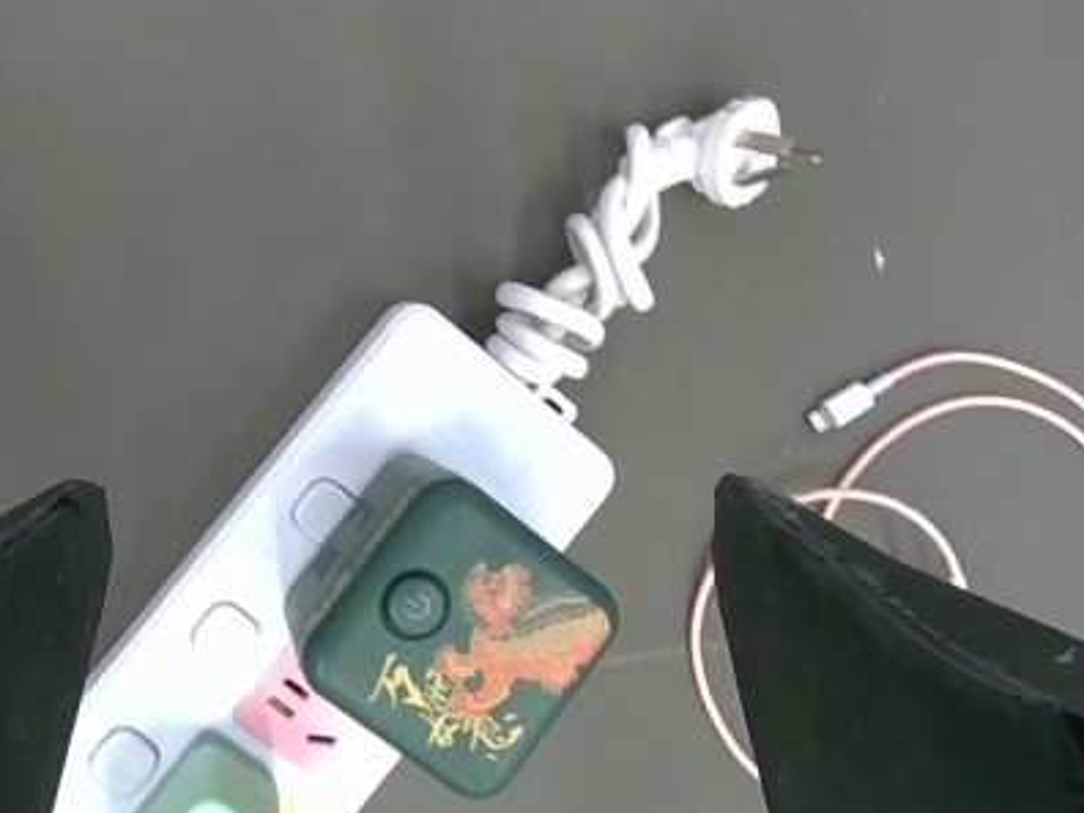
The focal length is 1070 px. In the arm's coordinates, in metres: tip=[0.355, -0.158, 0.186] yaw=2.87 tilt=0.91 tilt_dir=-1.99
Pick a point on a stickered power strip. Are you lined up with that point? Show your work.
Stickered power strip: pixel (206, 669)
Where the gripper would land, going straight down: (316, 456)
Error right in the image ~ -0.029 m
Error up in the image ~ -0.056 m
Image right, in the arm's axes = (cos(yaw), sin(yaw)) = (cos(2.87), sin(2.87)) = (-0.963, 0.268)
Image up, in the arm's axes = (-sin(yaw), cos(yaw)) = (-0.268, -0.963)
Move = error right * image right + error up * image up = -0.029 * (-0.963, 0.268) + (-0.056) * (-0.268, -0.963) = (0.043, 0.046) m
New position = tip + move = (0.355, -0.158) + (0.043, 0.046) = (0.398, -0.112) m
Length of the move = sqrt(0.043**2 + 0.046**2) = 0.063 m
Lined up (within 0.02 m)? 0.063 >= 0.02, so no
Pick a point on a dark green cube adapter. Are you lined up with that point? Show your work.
Dark green cube adapter: pixel (455, 628)
Where the gripper would land, going straight down: (316, 456)
Error right in the image ~ 0.024 m
Error up in the image ~ -0.035 m
Image right, in the arm's axes = (cos(yaw), sin(yaw)) = (cos(2.87), sin(2.87)) = (-0.963, 0.268)
Image up, in the arm's axes = (-sin(yaw), cos(yaw)) = (-0.268, -0.963)
Move = error right * image right + error up * image up = 0.024 * (-0.963, 0.268) + (-0.035) * (-0.268, -0.963) = (-0.014, 0.040) m
New position = tip + move = (0.355, -0.158) + (-0.014, 0.040) = (0.341, -0.118) m
Length of the move = sqrt((-0.014)**2 + 0.040**2) = 0.042 m
Lined up (within 0.02 m)? 0.042 >= 0.02, so no
